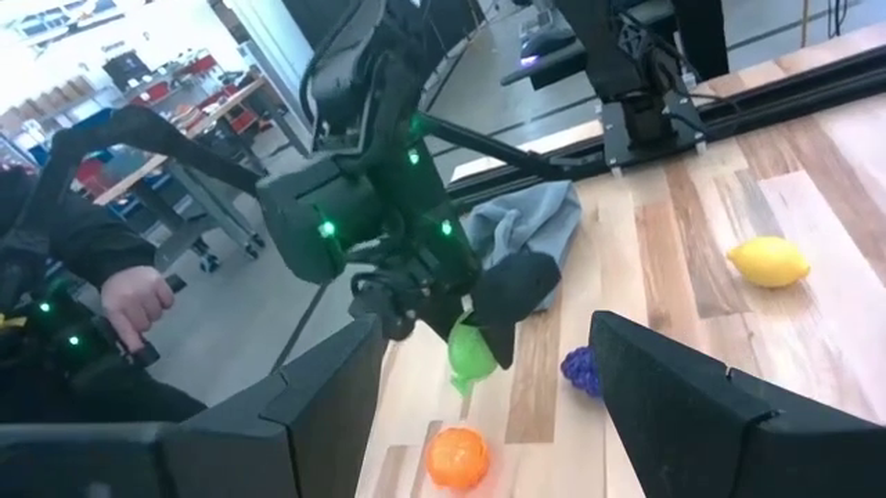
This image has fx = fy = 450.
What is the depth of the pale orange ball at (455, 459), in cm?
39.2
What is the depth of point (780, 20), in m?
2.43
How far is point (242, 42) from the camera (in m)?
4.28
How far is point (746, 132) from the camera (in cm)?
57.0
